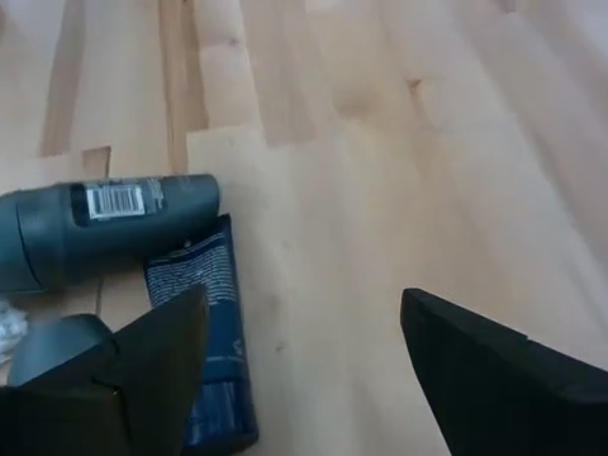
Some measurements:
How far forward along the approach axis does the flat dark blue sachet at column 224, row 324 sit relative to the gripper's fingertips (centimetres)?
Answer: Approx. 3.6 cm
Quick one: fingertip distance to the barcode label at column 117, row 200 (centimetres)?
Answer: Approx. 10.3 cm
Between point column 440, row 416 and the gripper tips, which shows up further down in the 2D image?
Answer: Point column 440, row 416
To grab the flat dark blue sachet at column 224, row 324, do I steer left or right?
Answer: Left
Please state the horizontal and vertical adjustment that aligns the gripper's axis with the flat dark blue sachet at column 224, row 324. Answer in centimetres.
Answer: 2.7 cm to the left; 3.0 cm down
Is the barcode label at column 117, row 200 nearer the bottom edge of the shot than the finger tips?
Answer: No
